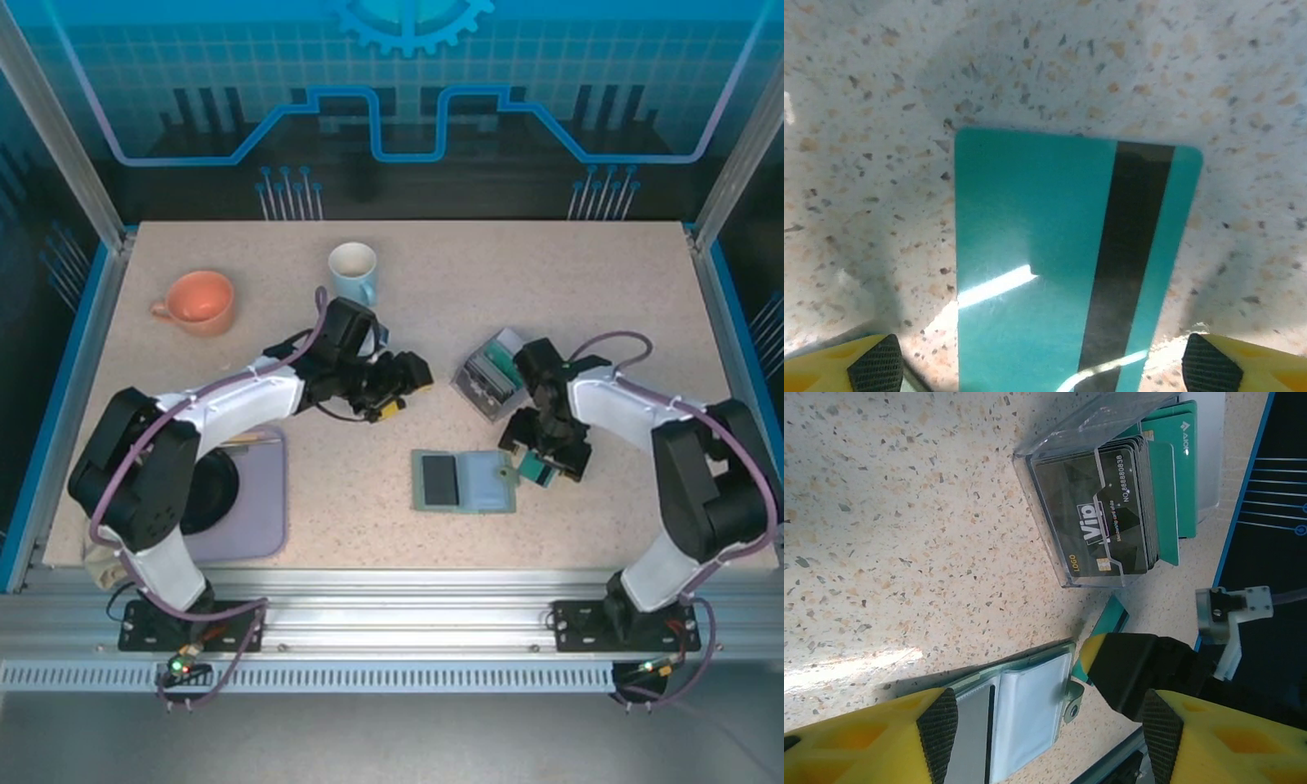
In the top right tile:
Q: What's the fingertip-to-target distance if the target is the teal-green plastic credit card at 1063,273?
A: About 22 mm from the teal-green plastic credit card at 1063,273.
